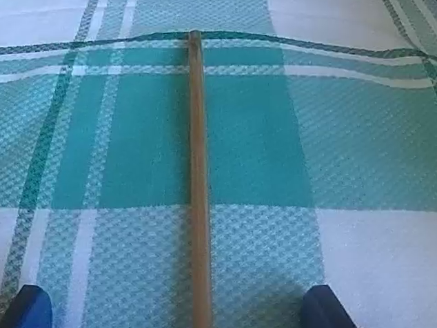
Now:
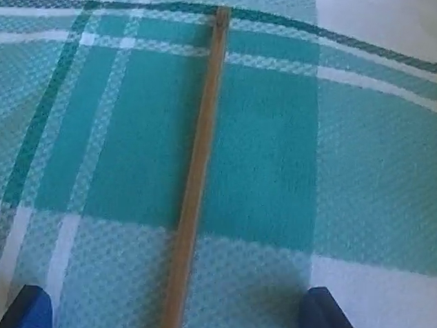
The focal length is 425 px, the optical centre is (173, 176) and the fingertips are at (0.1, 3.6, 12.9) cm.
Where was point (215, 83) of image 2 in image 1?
[199, 89]
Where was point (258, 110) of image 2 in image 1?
[240, 106]
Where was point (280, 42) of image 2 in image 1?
[248, 52]
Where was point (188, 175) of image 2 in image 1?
[190, 161]
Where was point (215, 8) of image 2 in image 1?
[186, 34]
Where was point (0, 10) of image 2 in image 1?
out of view
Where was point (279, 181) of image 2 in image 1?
[271, 157]
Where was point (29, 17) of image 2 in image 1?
[21, 60]
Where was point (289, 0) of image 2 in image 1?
[248, 22]
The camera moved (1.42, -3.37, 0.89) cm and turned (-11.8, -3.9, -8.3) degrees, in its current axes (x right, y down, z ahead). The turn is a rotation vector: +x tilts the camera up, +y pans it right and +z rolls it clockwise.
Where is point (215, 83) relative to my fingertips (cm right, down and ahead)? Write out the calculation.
In image 1: (199, 89)
Lens distortion: small
Corrected for the turn = (199, 89) rotated by (11.8, 3.9, 8.3) degrees = (251, -1)
Shift in y = -1 - 83 = -84 px
Pixels from centre = -1 - 176 = -177 px
Depth = (focal length * move down - pixels from centre * move ahead) / shift = (425 * (-3.37) - (-177) * 0.89) / (-84) = (-1432.25 - (-157.53)) / (-84) = -1274.72 / (-84) = 15.2 cm
Right of the camera = (x - centre x) * depth / focal length = (215 - 173) * 15.2 / 425 = 1.5 cm
Down from the camera = (y - centre y) * depth / focal length = (83 - 176) * 15.2 / 425 = -3.3 cm
From the fingertips = (right, down, depth) - fingertips = (1.5, -3.3, 15.2) - (0.1, 3.6, 12.9) = (1.4, -6.9, 2.3) cm
Is that point where the fingertips would close? no
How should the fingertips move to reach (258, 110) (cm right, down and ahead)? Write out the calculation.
In image 1: (240, 106)
Lens distortion: small
Corrected for the turn = (240, 106) rotated by (11.8, 3.9, 8.3) degrees = (291, 24)
Shift in y = 24 - 110 = -86 px
Pixels from centre = 24 - 176 = -152 px
Depth = (focal length * move down - pixels from centre * move ahead) / shift = (425 * (-3.37) - (-152) * 0.89) / (-86) = (-1432.25 - (-135.28)) / (-86) = -1296.97 / (-86) = 15.1 cm
Right of the camera = (x - centre x) * depth / focal length = (258 - 173) * 15.1 / 425 = 3.0 cm
Down from the camera = (y - centre y) * depth / focal length = (110 - 176) * 15.1 / 425 = -2.3 cm
From the fingertips = (right, down, depth) - fingertips = (3.0, -2.3, 15.1) - (0.1, 3.6, 12.9) = (2.9, -5.9, 2.2) cm
Is that point where the fingertips would close? no
